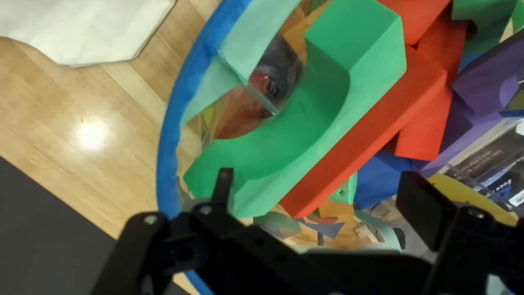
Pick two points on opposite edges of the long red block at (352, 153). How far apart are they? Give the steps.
True size: about 14.3 cm
Endpoints: (302, 216), (429, 60)
Apparent size = sqrt((429 - 302)^2 + (216 - 60)^2) = 201 px
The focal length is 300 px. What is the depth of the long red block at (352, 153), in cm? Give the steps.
Distance from the camera = focal length * true size / apparent size = 300 * 14.3 / 201 = 21.3 cm
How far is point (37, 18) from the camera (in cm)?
31.6
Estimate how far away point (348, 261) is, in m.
0.091
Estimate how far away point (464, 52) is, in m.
0.218
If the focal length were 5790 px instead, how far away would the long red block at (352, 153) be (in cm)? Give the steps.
Distance from the camera = focal length * true size / apparent size = 5790 * 14.3 / 201 = 411.9 cm
